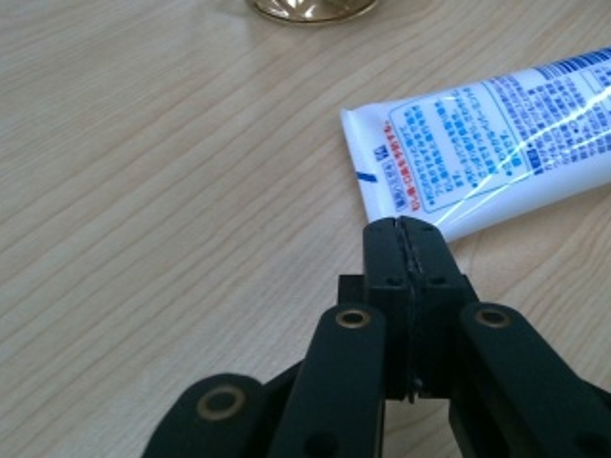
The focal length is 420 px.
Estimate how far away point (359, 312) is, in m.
0.073
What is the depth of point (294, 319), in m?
0.124
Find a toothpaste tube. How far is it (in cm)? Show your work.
Pixel: (476, 151)
Edge pixels: (549, 65), (580, 189)
Span in pixels = √((580 - 549)² + (189 - 65)²) = 128 px
Physical span ≈ 4.0 cm
Distance from the camera = focal length · physical span / span in pixels = 420 · 4.0 / 128 = 13.1 cm
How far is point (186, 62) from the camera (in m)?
0.172
